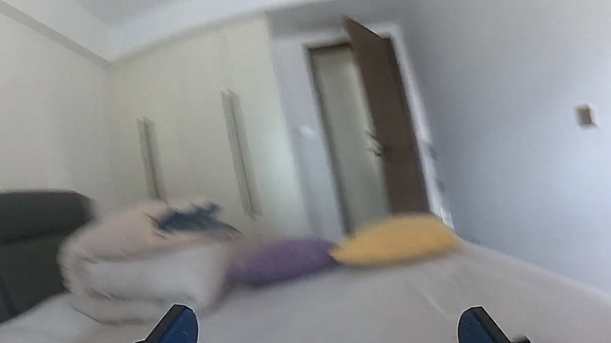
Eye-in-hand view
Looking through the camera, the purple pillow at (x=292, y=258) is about 47.6in away.
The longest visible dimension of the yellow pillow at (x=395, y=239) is 17.6in.
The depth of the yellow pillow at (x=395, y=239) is 43.3in.
